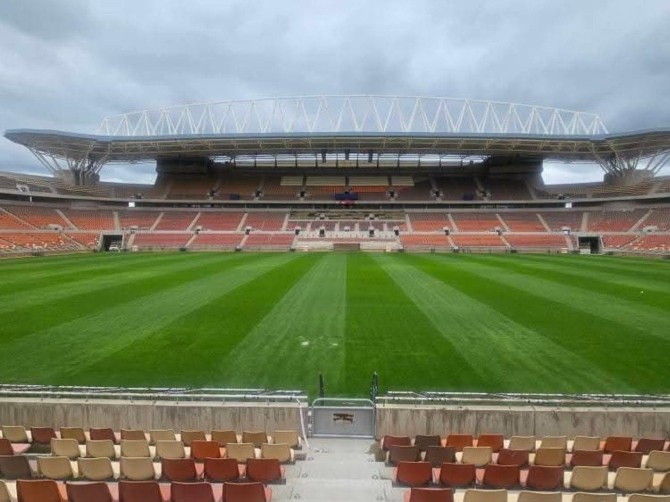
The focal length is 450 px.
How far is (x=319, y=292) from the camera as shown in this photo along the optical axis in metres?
21.4

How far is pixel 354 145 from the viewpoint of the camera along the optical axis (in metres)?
57.4

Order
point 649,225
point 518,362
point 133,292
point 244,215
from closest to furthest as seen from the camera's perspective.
point 518,362
point 133,292
point 649,225
point 244,215

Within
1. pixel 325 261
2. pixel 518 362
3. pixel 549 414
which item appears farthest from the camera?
pixel 325 261

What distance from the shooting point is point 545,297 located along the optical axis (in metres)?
20.1

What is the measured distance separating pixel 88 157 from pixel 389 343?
61.7m

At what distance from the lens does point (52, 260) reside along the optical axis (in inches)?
1498

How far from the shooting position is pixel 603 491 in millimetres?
5407

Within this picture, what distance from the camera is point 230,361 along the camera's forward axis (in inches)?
446

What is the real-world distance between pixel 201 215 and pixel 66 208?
17.3 meters

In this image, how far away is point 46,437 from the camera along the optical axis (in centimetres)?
659

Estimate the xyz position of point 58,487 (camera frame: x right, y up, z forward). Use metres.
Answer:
(-3.07, -2.63, 5.04)

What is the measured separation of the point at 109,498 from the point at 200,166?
234 ft

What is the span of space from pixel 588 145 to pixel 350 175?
112 ft

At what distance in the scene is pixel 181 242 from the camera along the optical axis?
56.3 meters

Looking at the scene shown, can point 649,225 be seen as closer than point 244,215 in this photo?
Yes

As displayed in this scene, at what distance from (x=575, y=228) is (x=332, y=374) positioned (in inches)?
2265

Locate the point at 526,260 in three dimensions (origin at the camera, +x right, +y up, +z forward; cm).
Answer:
(1652, -85, 3935)

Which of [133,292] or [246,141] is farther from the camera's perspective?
[246,141]

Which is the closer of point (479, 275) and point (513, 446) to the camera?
point (513, 446)

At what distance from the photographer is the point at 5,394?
317 inches

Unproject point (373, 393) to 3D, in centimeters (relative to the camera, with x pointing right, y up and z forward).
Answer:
(65, -238, 763)

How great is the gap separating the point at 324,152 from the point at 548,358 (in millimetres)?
52005
